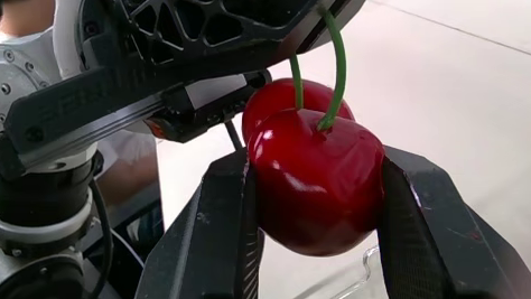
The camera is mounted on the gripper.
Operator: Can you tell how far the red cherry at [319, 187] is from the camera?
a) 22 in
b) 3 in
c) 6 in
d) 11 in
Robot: b
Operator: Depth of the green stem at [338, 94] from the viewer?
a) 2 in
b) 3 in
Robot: b
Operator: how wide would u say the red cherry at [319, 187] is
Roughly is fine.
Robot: 1 in
